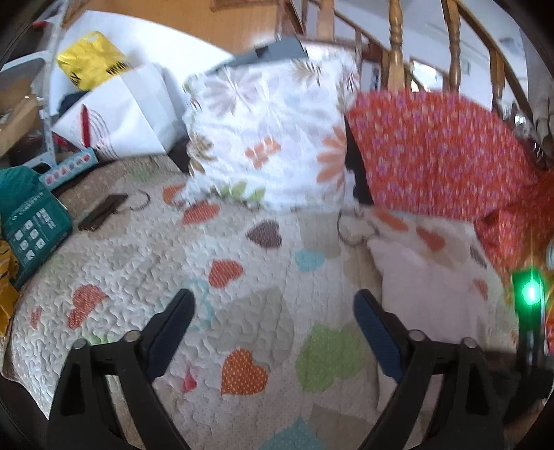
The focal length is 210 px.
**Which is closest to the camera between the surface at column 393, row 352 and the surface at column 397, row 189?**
the surface at column 393, row 352

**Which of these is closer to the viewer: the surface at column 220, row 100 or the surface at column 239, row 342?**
the surface at column 239, row 342

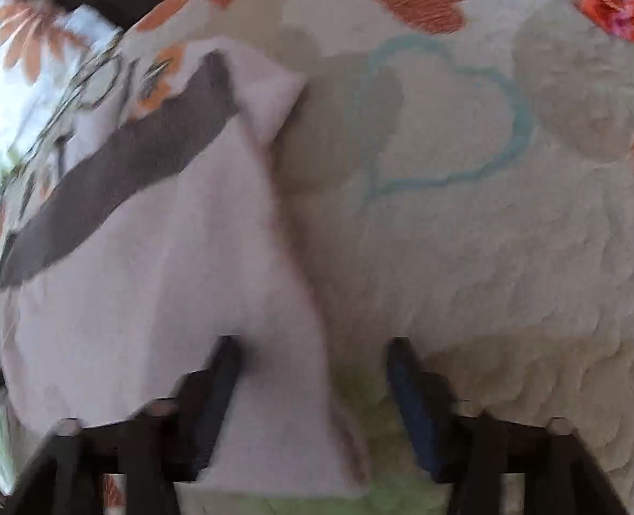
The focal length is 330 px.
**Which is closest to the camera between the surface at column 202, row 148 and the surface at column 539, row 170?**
the surface at column 539, row 170

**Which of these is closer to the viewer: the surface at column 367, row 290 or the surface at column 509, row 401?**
the surface at column 509, row 401

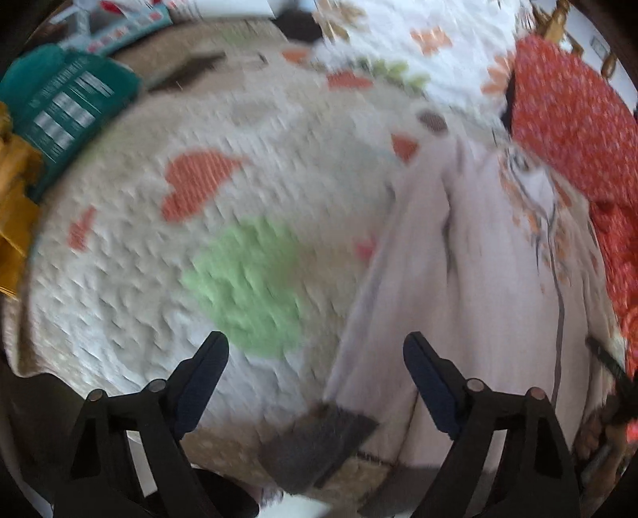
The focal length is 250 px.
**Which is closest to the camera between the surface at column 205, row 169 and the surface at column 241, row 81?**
the surface at column 205, row 169

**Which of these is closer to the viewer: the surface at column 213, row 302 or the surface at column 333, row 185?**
the surface at column 213, row 302

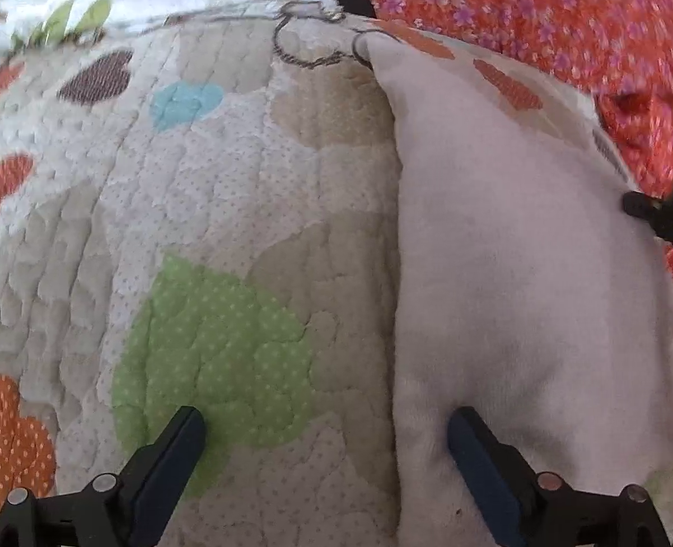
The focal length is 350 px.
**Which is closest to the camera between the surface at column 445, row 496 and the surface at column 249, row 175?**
the surface at column 445, row 496

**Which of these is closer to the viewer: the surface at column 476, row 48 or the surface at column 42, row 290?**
the surface at column 42, row 290

